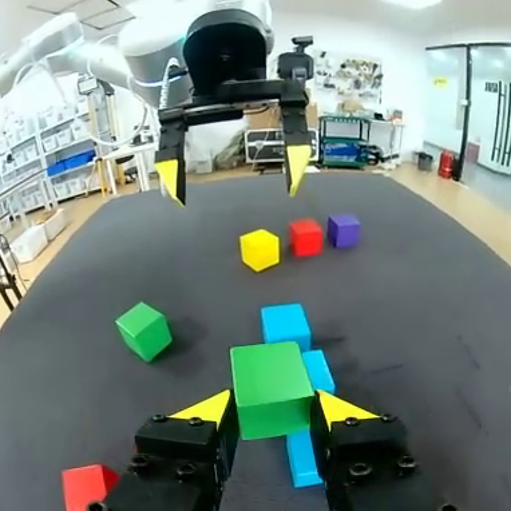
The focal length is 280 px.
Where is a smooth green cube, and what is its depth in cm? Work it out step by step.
Pixel: (272, 389)
Opposite edges: (235, 394), (312, 385)
Span in the image = √((312 - 235)² + (394 - 385)²) = 78 px
Real span ≈ 2.8 cm
Distance = focal length · real span / span in the image = 280 · 2.8 / 78 = 10.1 cm
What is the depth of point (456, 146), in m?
3.420
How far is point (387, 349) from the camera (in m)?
0.206
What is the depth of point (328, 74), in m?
3.257
